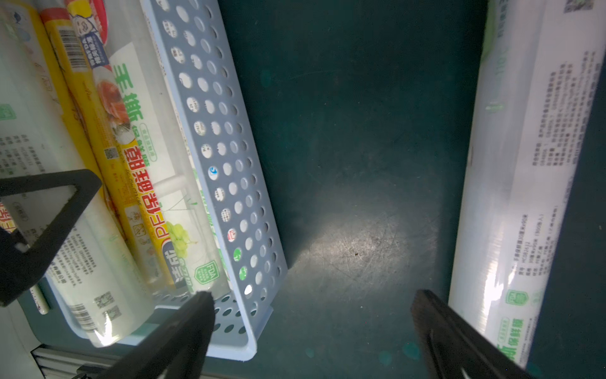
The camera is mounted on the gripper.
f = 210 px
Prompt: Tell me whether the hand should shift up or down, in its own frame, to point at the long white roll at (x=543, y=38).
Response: up

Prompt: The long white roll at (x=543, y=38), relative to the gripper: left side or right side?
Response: right

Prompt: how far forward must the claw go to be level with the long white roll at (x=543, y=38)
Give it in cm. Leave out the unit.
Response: 6.4

